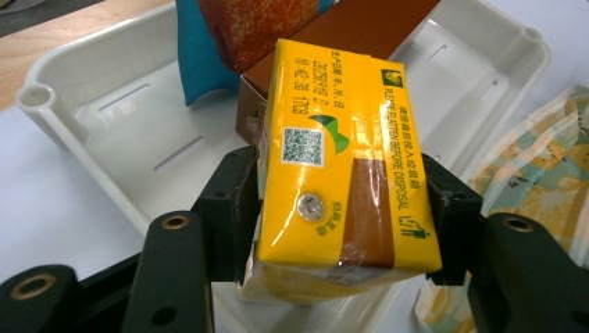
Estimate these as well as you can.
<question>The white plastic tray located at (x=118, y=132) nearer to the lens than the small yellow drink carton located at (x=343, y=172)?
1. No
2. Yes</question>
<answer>1</answer>
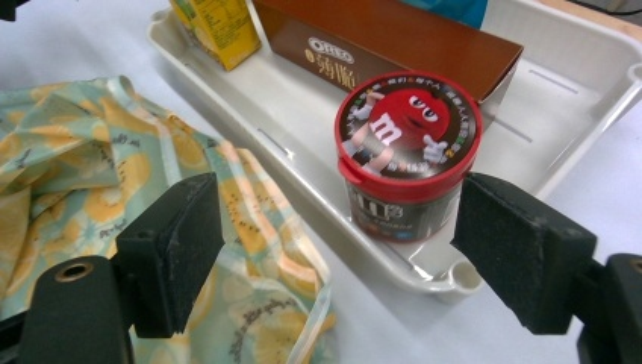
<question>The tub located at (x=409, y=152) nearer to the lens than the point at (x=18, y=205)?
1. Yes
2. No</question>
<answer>1</answer>
